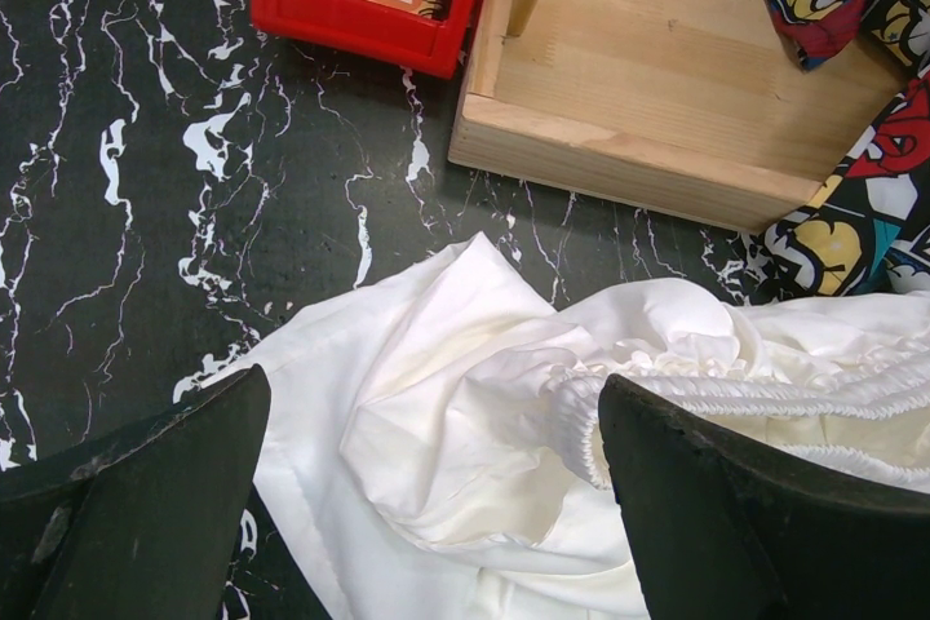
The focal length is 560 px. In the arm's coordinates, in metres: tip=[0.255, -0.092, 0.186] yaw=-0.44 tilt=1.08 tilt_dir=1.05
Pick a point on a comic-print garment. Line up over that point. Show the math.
Comic-print garment: pixel (894, 222)
Where the gripper would land: (393, 403)
Error right in the picture ≈ 0.282 m
Error up in the picture ≈ 0.104 m
Picture right, in the arm's axes = (cos(yaw), sin(yaw)) = (cos(-0.44), sin(-0.44)) = (0.905, -0.426)
Picture up, in the arm's axes = (-sin(yaw), cos(yaw)) = (0.426, 0.905)
Move = error right × picture right + error up × picture up = 0.282 × (0.905, -0.426) + 0.104 × (0.426, 0.905) = (0.300, -0.026) m
Target = tip + move = (0.255, -0.092) + (0.300, -0.026) = (0.555, -0.118) m
Distance to move = √(0.300² + (-0.026)²) = 0.301 m
Already lined up (within 0.02 m)? 0.301 ≥ 0.02, so no
